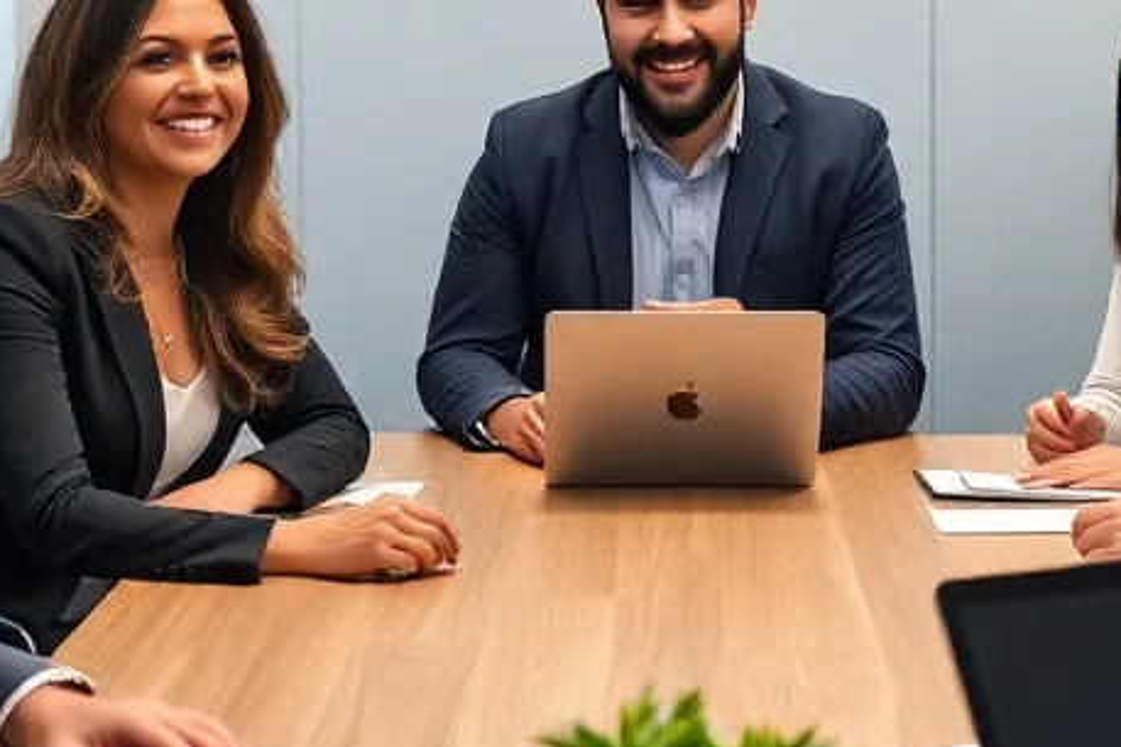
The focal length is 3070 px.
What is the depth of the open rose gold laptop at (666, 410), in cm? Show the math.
Edge pixels: (544, 395), (824, 395)
Actual size ≈ 33.9 cm
Size in the image = 824 - 544 = 280 px
Depth = focal length * actual size / size in the image = 3070 * 33.9 / 280 = 371.7 cm
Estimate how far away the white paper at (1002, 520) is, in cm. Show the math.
Edge pixels: (929, 518), (1074, 518)
Actual size ≈ 17.0 cm
Size in the image = 1074 - 929 = 145 px
Depth = focal length * actual size / size in the image = 3070 * 17.0 / 145 = 359.9 cm
